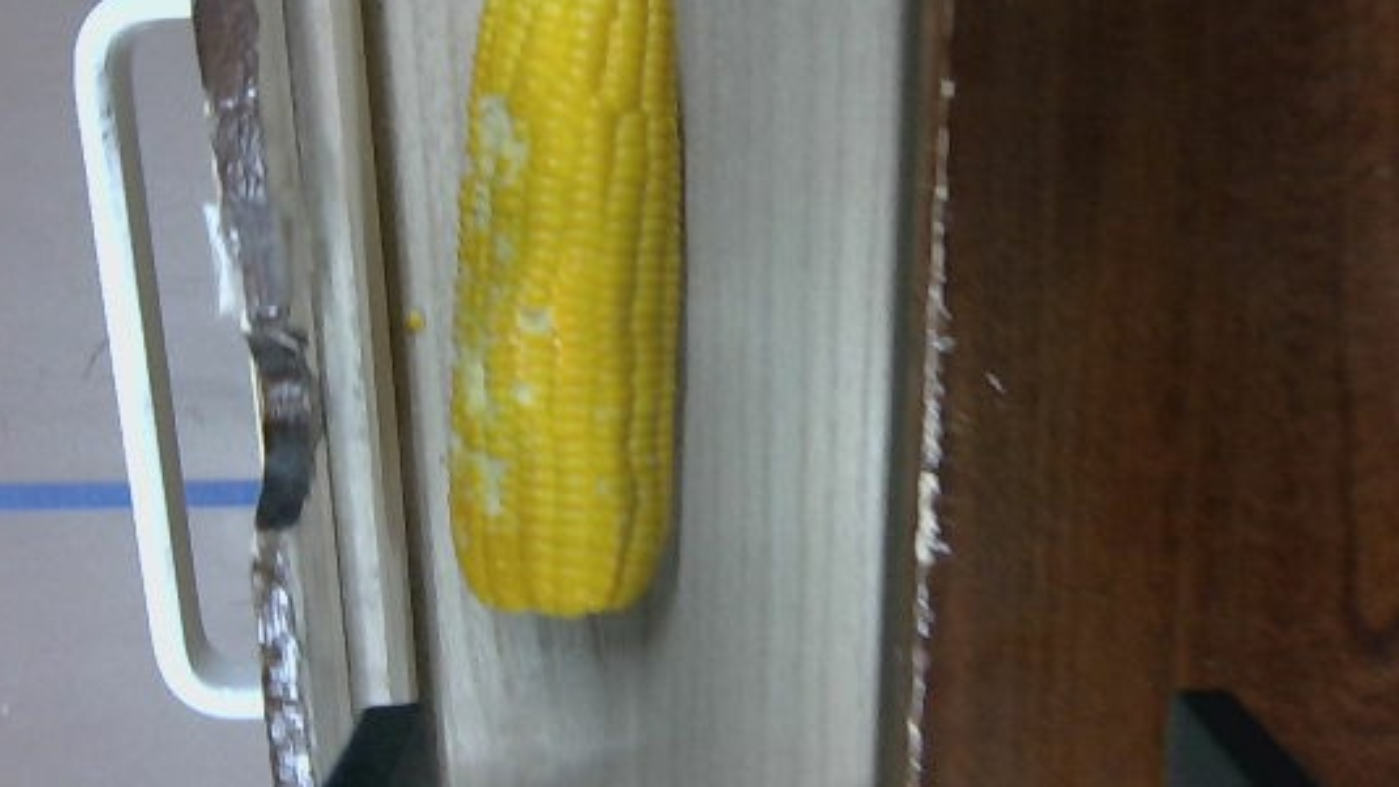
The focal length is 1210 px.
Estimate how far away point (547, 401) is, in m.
0.244
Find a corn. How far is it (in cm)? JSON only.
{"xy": [568, 286], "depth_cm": 24.0}
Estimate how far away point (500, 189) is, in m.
0.238
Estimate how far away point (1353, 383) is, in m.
0.253
